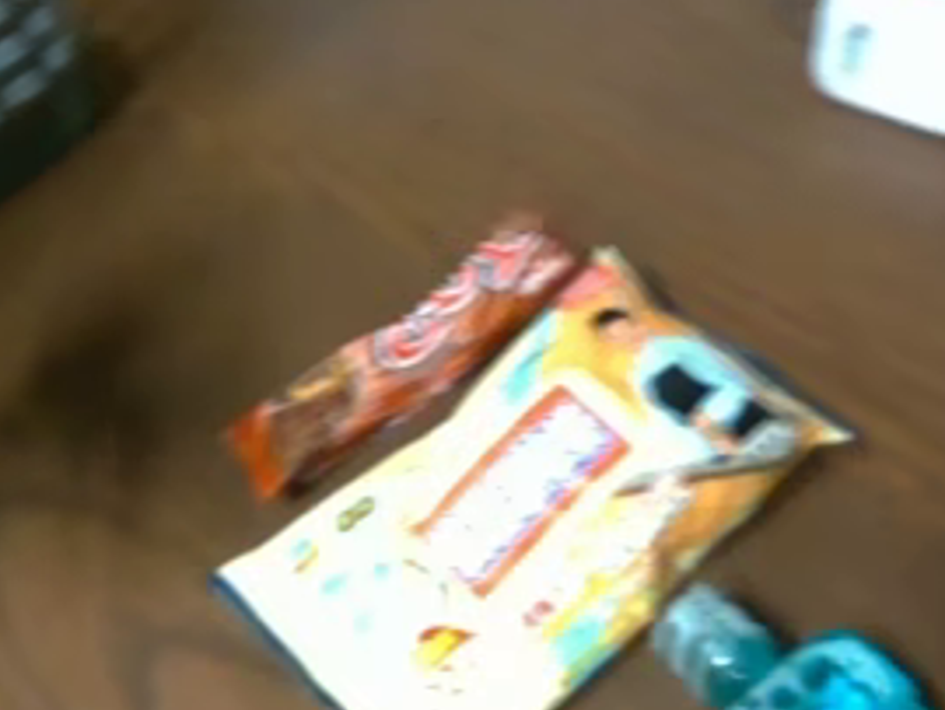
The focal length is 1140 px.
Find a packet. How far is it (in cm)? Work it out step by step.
Location: (453, 589)
Edges: (334, 697), (705, 336)
Size in pixels = √((705 - 334)² + (697 - 336)²) = 518 px
Actual size ≈ 19.6 cm
Distance = focal length · actual size / size in pixels = 1140 · 19.6 / 518 = 43.1 cm
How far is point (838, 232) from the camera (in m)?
0.53
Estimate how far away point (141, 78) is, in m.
0.67
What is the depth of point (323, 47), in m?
0.66
